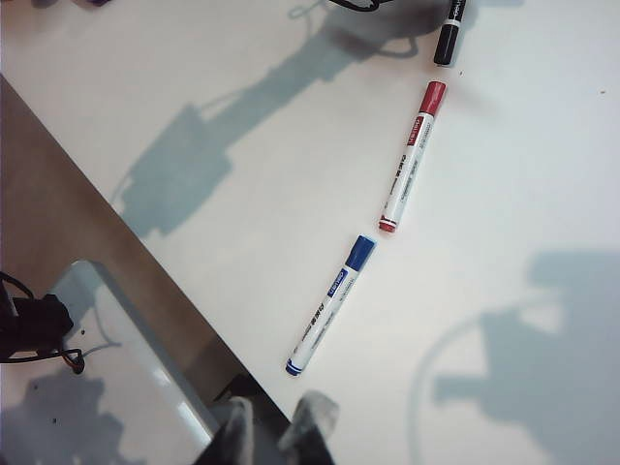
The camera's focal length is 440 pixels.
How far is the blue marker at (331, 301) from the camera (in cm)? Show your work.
Actual span ≈ 14.4 cm
Opposite edges: (291, 373), (368, 238)
Span in pixels = √((368 - 291)² + (373 - 238)²) = 155 px
Depth = focal length · actual span / span in pixels = 440 · 14.4 / 155 = 40.9 cm
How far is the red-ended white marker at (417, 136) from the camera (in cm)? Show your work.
Actual span ≈ 14.4 cm
Opposite edges: (386, 229), (437, 81)
Span in pixels = √((437 - 386)² + (229 - 81)²) = 157 px
Depth = focal length · actual span / span in pixels = 440 · 14.4 / 157 = 40.4 cm
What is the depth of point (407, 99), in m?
0.427
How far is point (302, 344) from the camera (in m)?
0.412
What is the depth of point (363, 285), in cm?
41.1
